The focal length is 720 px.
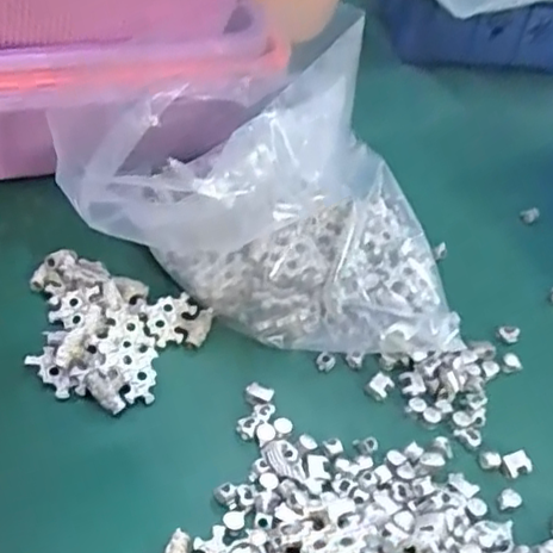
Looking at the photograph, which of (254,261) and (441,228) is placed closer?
(254,261)

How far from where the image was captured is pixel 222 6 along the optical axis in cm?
49.9

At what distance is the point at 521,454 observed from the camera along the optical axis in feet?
1.321

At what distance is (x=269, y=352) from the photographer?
44.2cm

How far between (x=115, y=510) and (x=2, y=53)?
0.953ft

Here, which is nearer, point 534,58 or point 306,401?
point 306,401

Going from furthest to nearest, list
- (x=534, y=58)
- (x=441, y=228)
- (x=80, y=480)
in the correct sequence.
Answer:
1. (x=534, y=58)
2. (x=441, y=228)
3. (x=80, y=480)

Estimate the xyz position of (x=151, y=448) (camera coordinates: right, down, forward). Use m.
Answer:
(-0.068, 0.094, 0.381)

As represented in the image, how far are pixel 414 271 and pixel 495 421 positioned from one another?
10.8 centimetres

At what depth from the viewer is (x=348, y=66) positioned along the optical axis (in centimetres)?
43.0

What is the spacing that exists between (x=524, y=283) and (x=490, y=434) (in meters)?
0.156

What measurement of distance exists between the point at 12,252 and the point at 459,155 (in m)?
0.388

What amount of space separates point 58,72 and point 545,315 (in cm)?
36.0

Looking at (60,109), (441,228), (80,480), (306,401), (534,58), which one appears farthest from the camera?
(534,58)

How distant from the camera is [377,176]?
18.71 inches

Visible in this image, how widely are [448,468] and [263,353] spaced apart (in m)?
0.126

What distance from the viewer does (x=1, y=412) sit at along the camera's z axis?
1.268ft

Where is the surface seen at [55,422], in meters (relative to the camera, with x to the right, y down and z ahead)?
(-0.123, 0.081, 0.387)

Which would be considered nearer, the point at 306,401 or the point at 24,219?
the point at 306,401

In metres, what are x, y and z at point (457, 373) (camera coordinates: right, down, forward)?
(0.107, 0.059, 0.439)

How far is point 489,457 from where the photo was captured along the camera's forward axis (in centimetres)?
39.8

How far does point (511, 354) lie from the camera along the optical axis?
1.518ft

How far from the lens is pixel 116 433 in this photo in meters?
0.386
